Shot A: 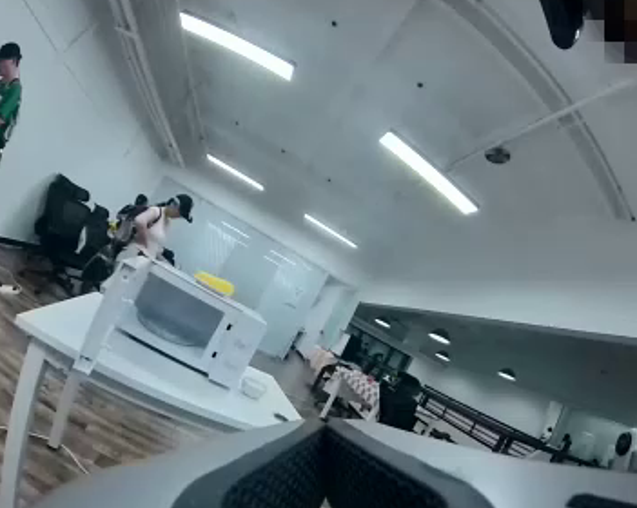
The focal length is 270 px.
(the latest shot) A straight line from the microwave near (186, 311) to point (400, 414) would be one hundred ninety centimetres long.
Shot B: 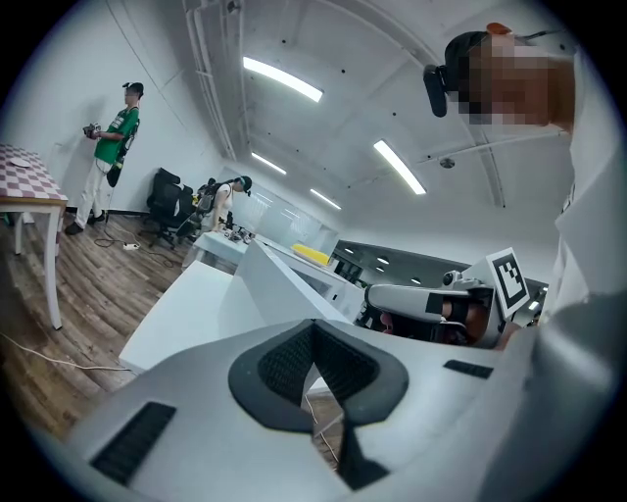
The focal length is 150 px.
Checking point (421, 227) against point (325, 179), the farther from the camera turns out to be point (325, 179).
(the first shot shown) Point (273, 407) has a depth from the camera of eighty-six centimetres.
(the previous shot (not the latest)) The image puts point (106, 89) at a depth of two hundred ninety-nine centimetres.
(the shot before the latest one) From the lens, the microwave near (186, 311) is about one hundred two centimetres away.
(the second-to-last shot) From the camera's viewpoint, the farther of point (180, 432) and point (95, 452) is point (180, 432).
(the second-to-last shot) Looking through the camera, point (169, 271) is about eighty centimetres away.
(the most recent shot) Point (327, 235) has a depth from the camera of six hundred eighteen centimetres.
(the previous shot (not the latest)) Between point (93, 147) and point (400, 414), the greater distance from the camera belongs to point (93, 147).
